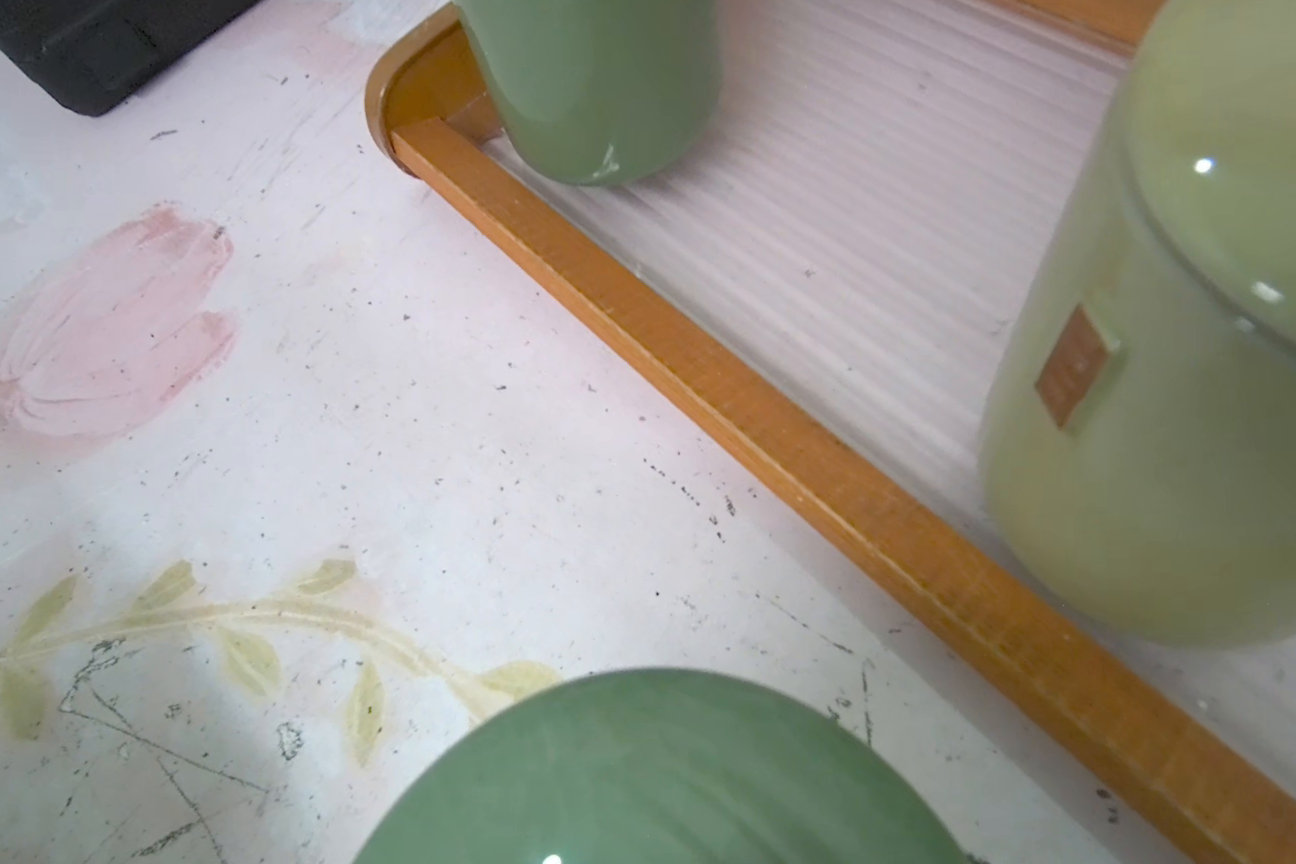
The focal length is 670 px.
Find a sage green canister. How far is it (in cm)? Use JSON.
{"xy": [589, 20], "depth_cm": 17.1}
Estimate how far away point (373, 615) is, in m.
0.196
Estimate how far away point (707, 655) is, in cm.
17.3
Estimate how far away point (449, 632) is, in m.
0.189
